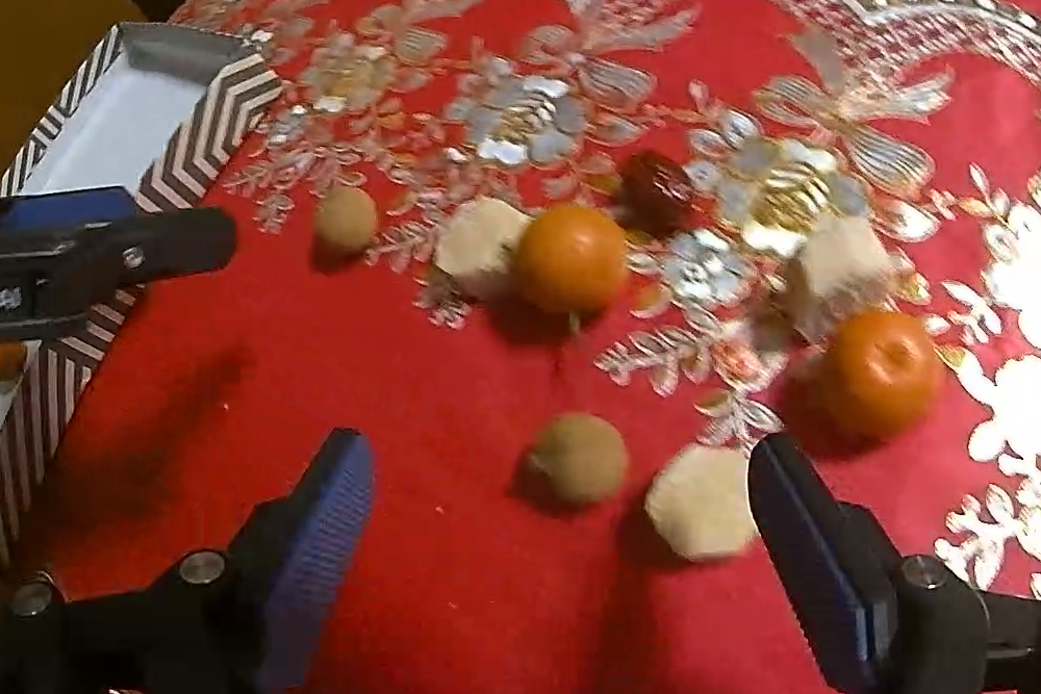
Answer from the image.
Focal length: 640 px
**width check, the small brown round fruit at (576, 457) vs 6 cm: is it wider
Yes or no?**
No.

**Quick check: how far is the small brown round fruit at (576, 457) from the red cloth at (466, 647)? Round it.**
7 cm.

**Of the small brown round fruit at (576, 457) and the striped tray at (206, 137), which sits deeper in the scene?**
The striped tray.

